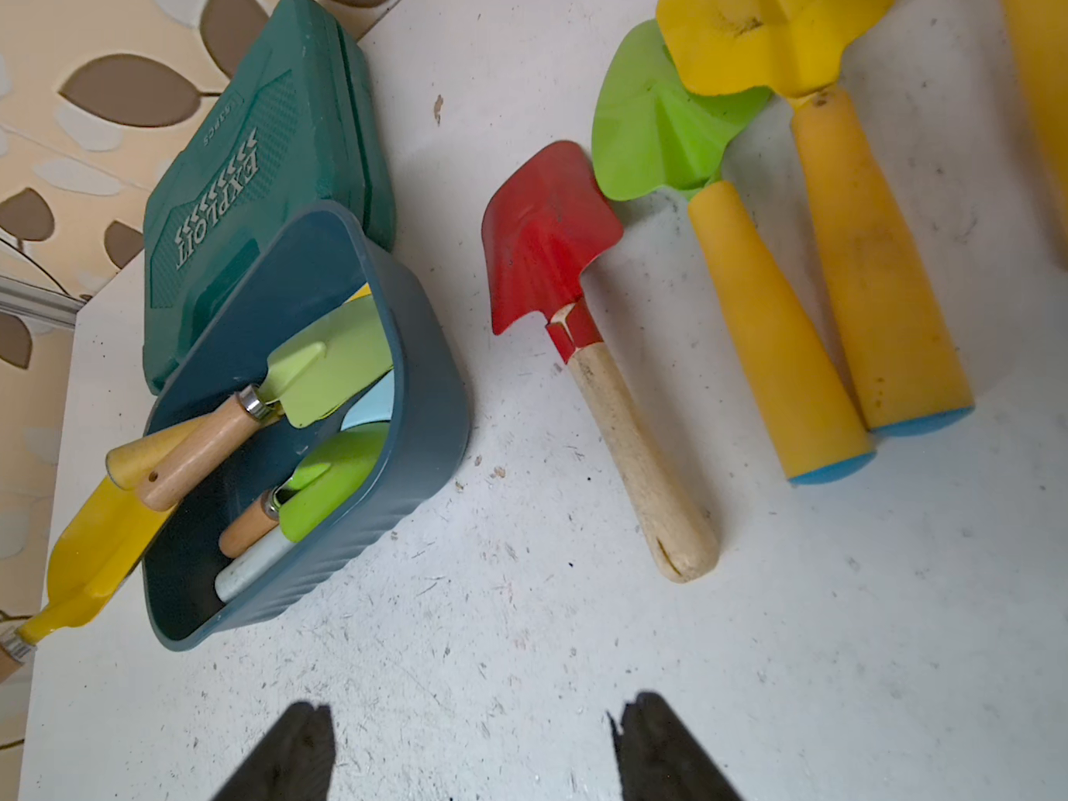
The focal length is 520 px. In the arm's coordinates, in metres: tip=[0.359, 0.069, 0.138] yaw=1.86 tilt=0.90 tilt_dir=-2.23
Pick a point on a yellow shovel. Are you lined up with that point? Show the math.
Yellow shovel: at (748, 32)
Going straight down, the gripper lands at: (673, 646)
Gap right in the image ≈ 0.052 m
Gap up in the image ≈ 0.199 m
Image right, in the arm's axes = (cos(yaw), sin(yaw)) = (cos(1.86), sin(1.86)) = (-0.285, 0.958)
Image up, in the arm's axes = (-sin(yaw), cos(yaw)) = (-0.958, -0.285)
Move = gap right × image right + gap up × image up = 0.052 × (-0.285, 0.958) + 0.199 × (-0.958, -0.285) = (-0.205, -0.007) m
New position = tip + move = (0.359, 0.069) + (-0.205, -0.007) = (0.154, 0.062) m
Distance to move = √((-0.205)² + (-0.007)²) = 0.205 m
Lined up (within 0.02 m)? 0.205 ≥ 0.02, so no
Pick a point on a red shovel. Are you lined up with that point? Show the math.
Red shovel: at (552, 226)
Going straight down, the gripper lands at: (673, 646)
Gap right in the image ≈ -0.030 m
Gap up in the image ≈ 0.162 m
Image right, in the arm's axes = (cos(yaw), sin(yaw)) = (cos(1.86), sin(1.86)) = (-0.285, 0.958)
Image up, in the arm's axes = (-sin(yaw), cos(yaw)) = (-0.958, -0.285)
Move = gap right × image right + gap up × image up = -0.030 × (-0.285, 0.958) + 0.162 × (-0.958, -0.285) = (-0.147, -0.075) m
New position = tip + move = (0.359, 0.069) + (-0.147, -0.075) = (0.212, -0.006) m
Distance to move = √((-0.147)² + (-0.075)²) = 0.165 m
Lined up (within 0.02 m)? 0.165 ≥ 0.02, so no
